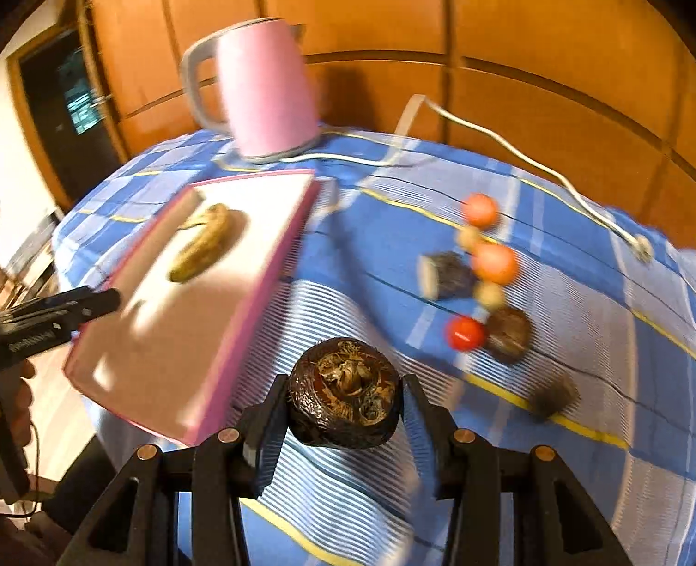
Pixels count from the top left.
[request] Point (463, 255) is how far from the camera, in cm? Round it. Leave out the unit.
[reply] 25
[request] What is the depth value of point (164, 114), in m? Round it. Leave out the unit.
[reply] 0.75
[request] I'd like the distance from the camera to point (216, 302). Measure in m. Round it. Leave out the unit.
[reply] 0.22
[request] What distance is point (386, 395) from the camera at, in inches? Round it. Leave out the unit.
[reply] 4
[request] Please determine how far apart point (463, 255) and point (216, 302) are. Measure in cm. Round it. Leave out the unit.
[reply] 23
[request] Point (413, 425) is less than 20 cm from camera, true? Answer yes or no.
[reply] Yes.
